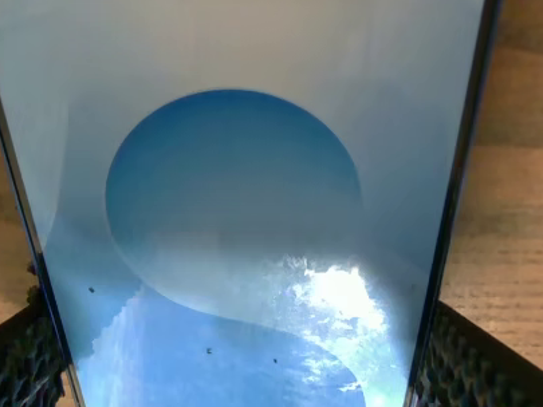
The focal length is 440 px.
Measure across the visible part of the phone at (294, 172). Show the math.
Physical size: about 8.0 cm
Edges: (10, 172), (463, 172)
Size in pixels = 463 - 10 = 453 px
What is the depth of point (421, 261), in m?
0.08
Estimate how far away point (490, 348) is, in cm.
7.3
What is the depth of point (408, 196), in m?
0.08
